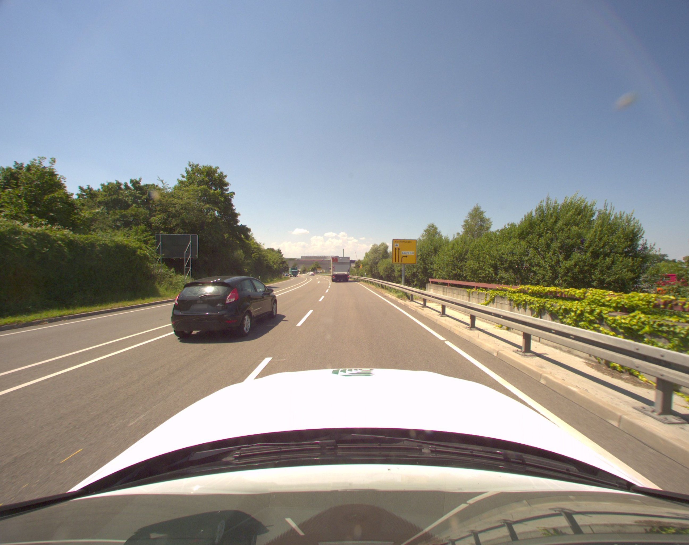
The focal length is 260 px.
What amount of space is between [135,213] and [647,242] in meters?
36.2

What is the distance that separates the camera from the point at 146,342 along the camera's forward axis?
5709 mm

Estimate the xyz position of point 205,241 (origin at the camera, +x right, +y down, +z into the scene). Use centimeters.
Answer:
(-1326, -271, 2381)

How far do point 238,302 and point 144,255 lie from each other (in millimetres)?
13377

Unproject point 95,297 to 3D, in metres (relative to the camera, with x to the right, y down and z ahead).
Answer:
(-11.66, 1.19, 11.87)

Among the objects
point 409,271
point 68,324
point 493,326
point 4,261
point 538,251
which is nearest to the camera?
point 493,326

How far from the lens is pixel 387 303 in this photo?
1226 cm

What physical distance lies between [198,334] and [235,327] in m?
0.94

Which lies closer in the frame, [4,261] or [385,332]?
[385,332]

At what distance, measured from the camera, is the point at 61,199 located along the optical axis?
1392cm

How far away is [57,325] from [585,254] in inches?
889

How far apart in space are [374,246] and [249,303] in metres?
65.7

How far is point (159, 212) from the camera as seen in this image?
928 inches

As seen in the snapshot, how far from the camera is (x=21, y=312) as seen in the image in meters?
8.94

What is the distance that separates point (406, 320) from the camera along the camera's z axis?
8.02m

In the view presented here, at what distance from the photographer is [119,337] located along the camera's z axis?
21.1 ft

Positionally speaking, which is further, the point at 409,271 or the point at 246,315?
the point at 409,271

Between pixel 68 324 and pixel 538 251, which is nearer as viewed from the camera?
pixel 68 324

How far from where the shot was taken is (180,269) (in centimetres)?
2297

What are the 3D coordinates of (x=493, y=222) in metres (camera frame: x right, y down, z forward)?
(15.84, -5.25, 28.33)

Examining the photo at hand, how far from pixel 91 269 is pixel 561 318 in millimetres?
18030

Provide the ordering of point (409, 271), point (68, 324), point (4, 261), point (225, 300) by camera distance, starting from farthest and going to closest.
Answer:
point (409, 271) > point (4, 261) > point (68, 324) > point (225, 300)

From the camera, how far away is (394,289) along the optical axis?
56.3ft
